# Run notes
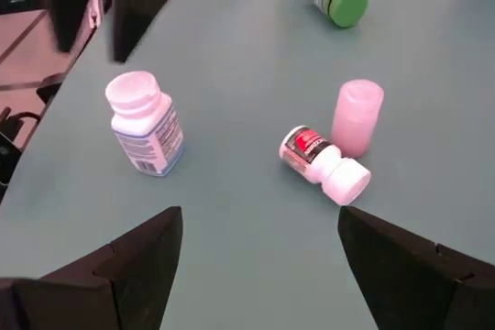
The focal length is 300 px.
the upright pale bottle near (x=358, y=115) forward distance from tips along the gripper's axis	0.127 metres
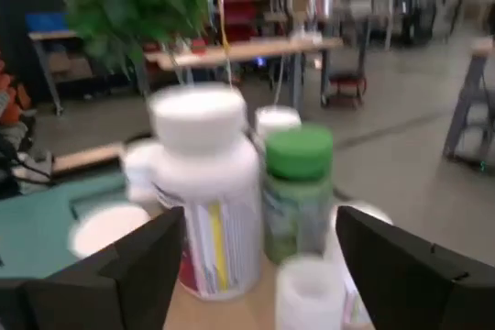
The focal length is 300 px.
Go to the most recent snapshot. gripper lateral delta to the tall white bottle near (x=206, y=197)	left: 0.023 metres
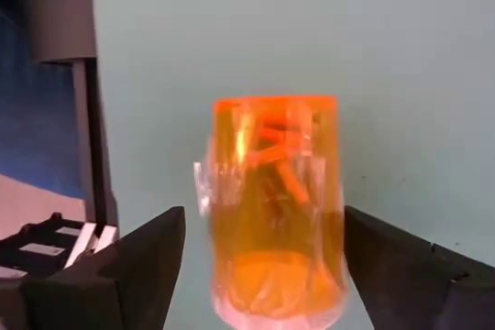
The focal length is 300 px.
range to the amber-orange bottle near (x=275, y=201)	0.086 metres
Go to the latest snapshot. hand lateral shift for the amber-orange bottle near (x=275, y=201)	right: 0.002 metres
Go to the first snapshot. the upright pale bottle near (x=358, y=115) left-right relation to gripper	right
